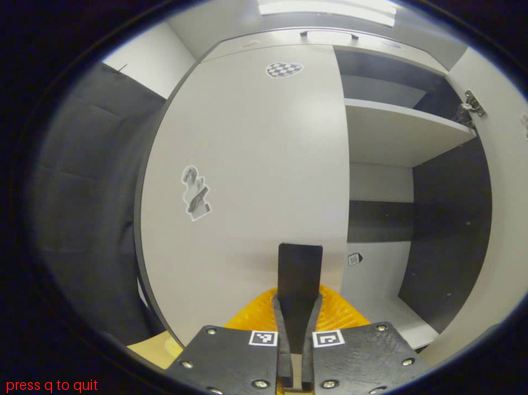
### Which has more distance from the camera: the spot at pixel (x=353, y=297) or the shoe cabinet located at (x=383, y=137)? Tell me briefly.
The spot at pixel (x=353, y=297) is farther.

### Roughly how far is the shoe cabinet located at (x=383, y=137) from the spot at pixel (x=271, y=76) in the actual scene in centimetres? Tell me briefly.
20.8 cm

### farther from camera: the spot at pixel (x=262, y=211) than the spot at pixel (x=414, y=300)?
No.

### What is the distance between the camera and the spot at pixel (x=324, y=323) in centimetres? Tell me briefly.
It's roughly 7.1 cm from the lens.

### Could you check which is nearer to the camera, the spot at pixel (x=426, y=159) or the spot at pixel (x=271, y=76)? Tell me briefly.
That's the spot at pixel (x=271, y=76).

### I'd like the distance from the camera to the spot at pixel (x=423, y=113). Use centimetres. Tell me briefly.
Around 13.7 cm.

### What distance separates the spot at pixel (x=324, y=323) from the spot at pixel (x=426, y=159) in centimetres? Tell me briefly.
About 42.1 cm apart.

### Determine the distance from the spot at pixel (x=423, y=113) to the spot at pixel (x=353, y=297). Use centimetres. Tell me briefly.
They're about 50.9 cm apart.

